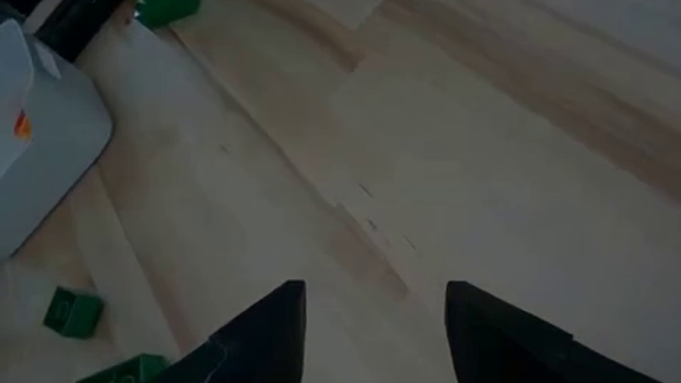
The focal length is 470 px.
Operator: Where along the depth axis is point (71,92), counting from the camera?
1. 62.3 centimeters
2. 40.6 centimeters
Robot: 2
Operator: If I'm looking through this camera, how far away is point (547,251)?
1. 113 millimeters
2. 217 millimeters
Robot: 2
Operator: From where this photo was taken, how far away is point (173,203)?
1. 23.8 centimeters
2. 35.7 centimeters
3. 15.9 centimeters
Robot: 2
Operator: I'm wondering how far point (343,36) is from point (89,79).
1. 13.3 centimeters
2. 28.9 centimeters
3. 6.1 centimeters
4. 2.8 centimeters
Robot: 2
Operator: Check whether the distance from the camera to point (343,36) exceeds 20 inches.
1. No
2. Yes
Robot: 1
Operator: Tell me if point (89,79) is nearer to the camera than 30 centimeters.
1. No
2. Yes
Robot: 1
